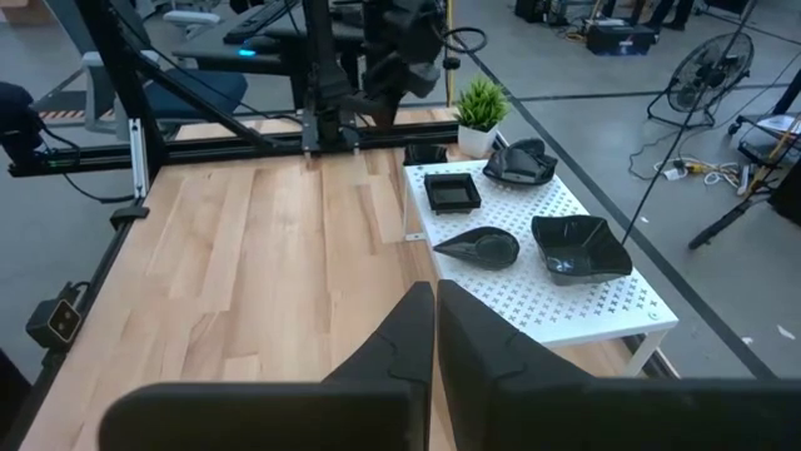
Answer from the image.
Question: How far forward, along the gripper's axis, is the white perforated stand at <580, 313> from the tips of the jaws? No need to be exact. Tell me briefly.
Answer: 25 cm ahead.

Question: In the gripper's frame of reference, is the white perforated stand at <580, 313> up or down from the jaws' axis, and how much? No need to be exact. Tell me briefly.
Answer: 17 cm down.

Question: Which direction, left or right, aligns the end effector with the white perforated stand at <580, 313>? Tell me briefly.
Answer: Going by the photo, right.

